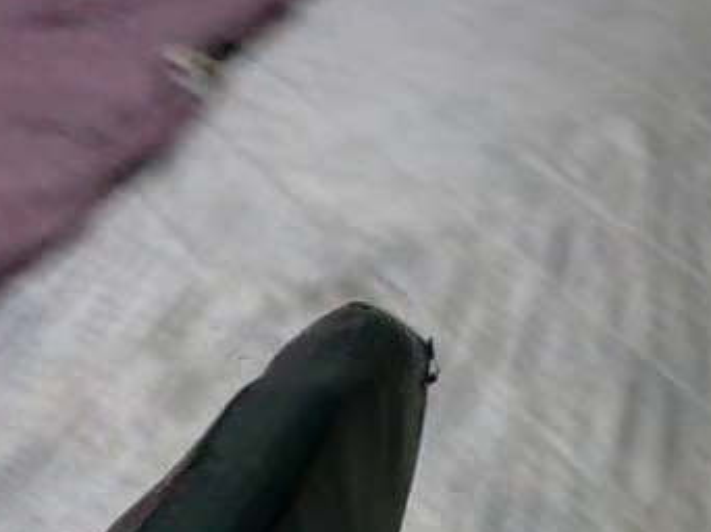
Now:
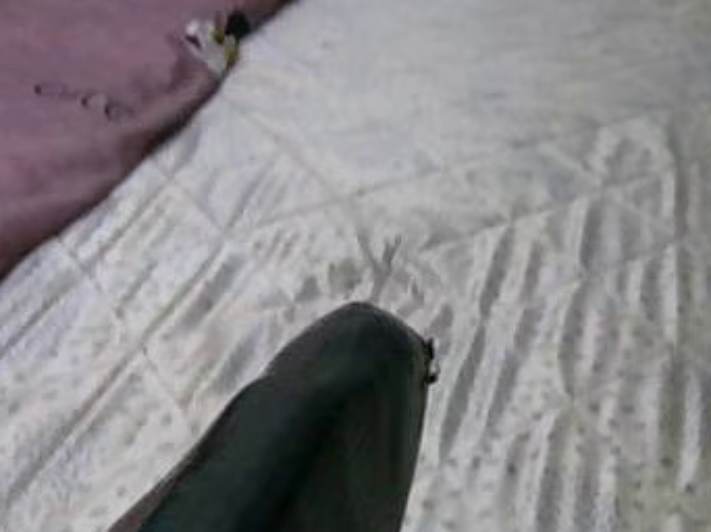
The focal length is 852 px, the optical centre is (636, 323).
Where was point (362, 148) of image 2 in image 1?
[338, 165]
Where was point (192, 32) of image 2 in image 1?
[177, 59]
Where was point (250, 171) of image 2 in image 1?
[226, 195]
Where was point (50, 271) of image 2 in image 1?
[19, 302]
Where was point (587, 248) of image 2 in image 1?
[555, 257]
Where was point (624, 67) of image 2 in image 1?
[609, 67]
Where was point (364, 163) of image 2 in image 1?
[339, 180]
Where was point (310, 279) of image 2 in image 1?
[276, 301]
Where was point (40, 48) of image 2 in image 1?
[29, 84]
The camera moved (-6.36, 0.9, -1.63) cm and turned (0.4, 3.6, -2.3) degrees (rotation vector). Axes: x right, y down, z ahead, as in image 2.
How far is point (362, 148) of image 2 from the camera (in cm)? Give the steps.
Same point in image 1: (338, 165)
Lens distortion: small
Without the rotation = (338, 165) rotated by (-0.4, -3.6, 2.3) degrees = (284, 154)
Parallax in x = 284 − 362 = -78 px
Pixels from centre = 284 − 636 = -352 px
Depth = (focal length × move right − pixels from centre × move ahead) ÷ parallax = (852 × (-6.36) − (-352) × (-1.63)) ÷ (-78) = (-5418.72 − 573.76) ÷ (-78) = -5992.48 ÷ (-78) = 76.8 cm
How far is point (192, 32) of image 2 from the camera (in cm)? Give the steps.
Same point in image 1: (177, 59)
Lens distortion: small
Without the rotation = (177, 59) rotated by (-0.4, -3.6, 2.3) degrees = (118, 36)
Parallax in x = 118 − 192 = -74 px
Pixels from centre = 118 − 636 = -518 px
Depth = (focal length × move right − pixels from centre × move ahead) ÷ parallax = (852 × (-6.36) − (-518) × (-1.63)) ÷ (-74) = (-5418.72 − 844.34) ÷ (-74) = -6263.06 ÷ (-74) = 84.6 cm
